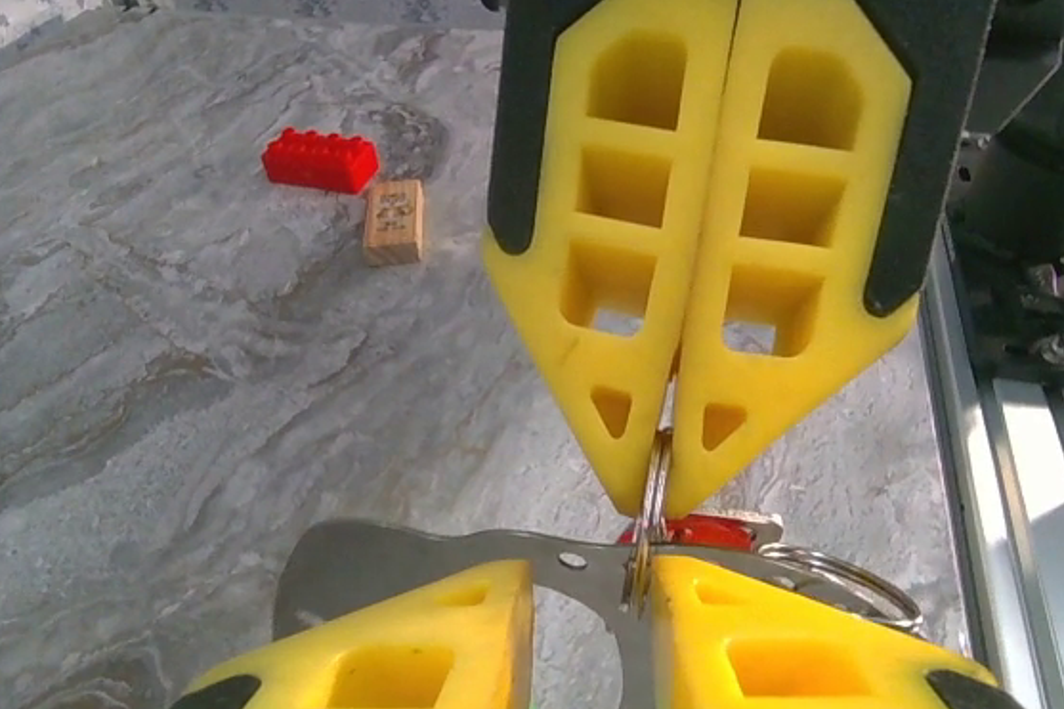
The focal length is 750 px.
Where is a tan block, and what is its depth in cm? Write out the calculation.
Pixel: (396, 218)
Endpoints: (365, 222), (423, 222)
Apparent span = 423 - 365 = 58 px
True span ≈ 3.2 cm
Distance from the camera = focal length * true span / apparent span = 750 * 3.2 / 58 = 41.4 cm
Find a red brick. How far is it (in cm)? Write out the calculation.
Pixel: (319, 157)
Endpoints: (262, 154), (380, 169)
Apparent span = sqrt((380 - 262)^2 + (169 - 154)^2) = 119 px
True span ≈ 7.2 cm
Distance from the camera = focal length * true span / apparent span = 750 * 7.2 / 119 = 45.4 cm
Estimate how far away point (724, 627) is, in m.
0.072
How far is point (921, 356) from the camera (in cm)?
35.6
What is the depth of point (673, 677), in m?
0.068
